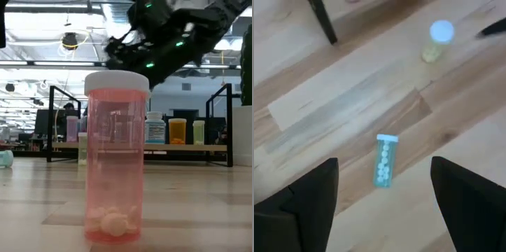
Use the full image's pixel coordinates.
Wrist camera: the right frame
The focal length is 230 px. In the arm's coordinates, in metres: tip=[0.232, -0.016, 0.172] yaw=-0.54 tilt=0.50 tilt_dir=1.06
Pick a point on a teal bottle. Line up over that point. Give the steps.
Teal bottle: pixel (384, 160)
Going straight down, the gripper lands at: (375, 165)
Offset right in the image ≈ 0.011 m
Offset up in the image ≈ 0.005 m
Image right, in the arm's axes = (cos(yaw), sin(yaw)) = (cos(-0.54), sin(-0.54)) = (0.858, -0.514)
Image up, in the arm's axes = (-sin(yaw), cos(yaw)) = (0.514, 0.858)
Move = offset right × image right + offset up × image up = 0.011 × (0.858, -0.514) + 0.005 × (0.514, 0.858) = (0.012, -0.001) m
Target = tip + move = (0.232, -0.016) + (0.012, -0.001) = (0.244, -0.017) m
Distance to move = √(0.012² + (-0.001)²) = 0.012 m
Lined up already (within 0.02 m)? 0.012 < 0.02, so yes
